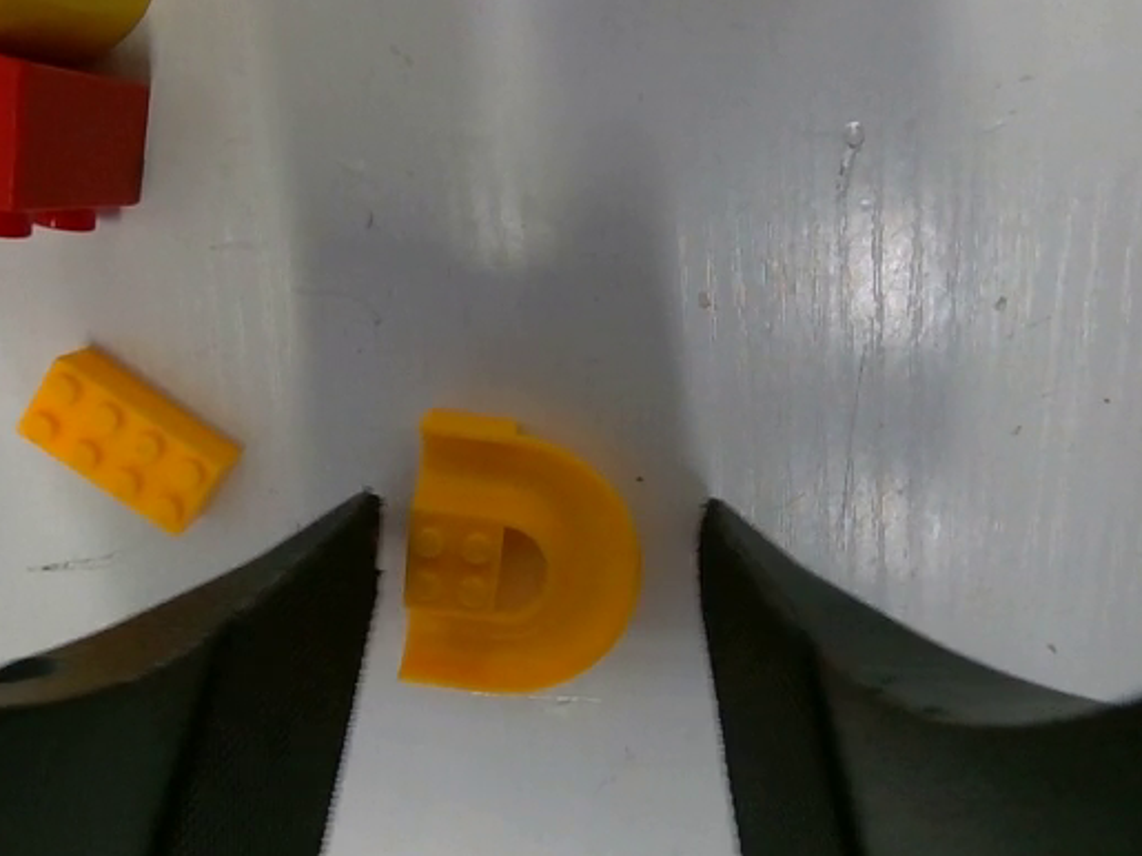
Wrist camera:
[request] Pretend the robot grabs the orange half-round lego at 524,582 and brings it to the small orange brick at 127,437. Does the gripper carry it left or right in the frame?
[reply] left
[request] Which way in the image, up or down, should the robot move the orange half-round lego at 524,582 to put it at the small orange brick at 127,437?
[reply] up
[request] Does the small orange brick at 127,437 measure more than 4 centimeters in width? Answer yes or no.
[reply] no
